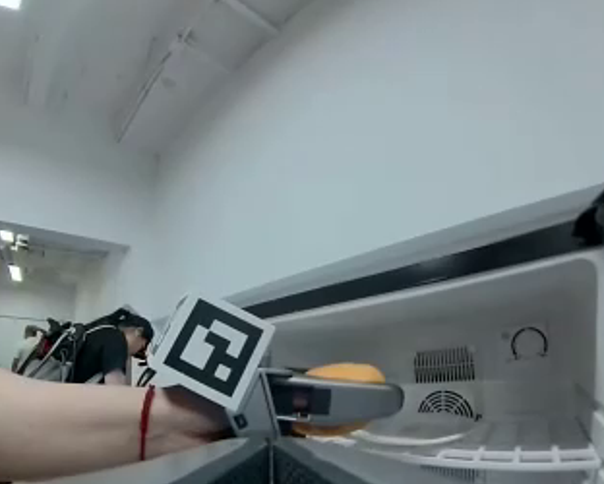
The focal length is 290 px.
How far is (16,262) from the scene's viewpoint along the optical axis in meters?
3.50

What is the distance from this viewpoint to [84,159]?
226.9 centimetres

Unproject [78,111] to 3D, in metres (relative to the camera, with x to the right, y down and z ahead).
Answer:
(-2.129, -1.396, 2.362)

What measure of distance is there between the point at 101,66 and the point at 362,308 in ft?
9.71

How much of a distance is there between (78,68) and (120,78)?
0.39 m

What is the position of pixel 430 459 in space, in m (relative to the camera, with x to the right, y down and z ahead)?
(0.129, 0.198, 0.220)

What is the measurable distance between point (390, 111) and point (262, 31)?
1375 millimetres

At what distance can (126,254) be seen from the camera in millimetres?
2387

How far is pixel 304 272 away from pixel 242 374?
40.43 inches

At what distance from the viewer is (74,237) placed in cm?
205.1

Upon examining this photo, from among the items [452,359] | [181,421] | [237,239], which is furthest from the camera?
[237,239]

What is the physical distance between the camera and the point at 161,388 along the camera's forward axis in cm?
17.8

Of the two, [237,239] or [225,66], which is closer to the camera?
[237,239]

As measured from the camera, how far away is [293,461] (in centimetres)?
8.0

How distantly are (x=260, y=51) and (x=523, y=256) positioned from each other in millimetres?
2232

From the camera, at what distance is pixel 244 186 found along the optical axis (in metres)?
1.62

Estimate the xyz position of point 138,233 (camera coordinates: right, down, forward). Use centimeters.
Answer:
(-148.6, -12.2, 244.7)

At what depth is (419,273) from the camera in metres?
0.25

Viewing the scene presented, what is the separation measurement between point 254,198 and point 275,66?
2.876 feet

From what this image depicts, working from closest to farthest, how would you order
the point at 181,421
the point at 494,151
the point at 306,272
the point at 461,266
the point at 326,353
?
the point at 181,421, the point at 461,266, the point at 326,353, the point at 494,151, the point at 306,272

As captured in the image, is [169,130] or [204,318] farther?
[169,130]

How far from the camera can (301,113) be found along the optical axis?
144.5 cm

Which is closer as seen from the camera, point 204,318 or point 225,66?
point 204,318
